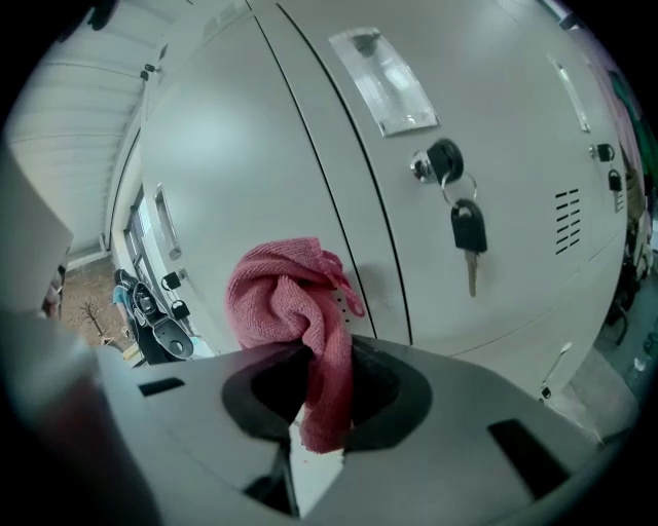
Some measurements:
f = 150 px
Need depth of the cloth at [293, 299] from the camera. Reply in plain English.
About 78 mm from the camera.
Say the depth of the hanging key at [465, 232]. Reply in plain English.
67 mm from the camera.
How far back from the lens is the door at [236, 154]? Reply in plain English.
105 mm from the camera.
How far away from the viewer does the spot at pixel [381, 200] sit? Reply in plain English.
It's roughly 95 mm from the lens.
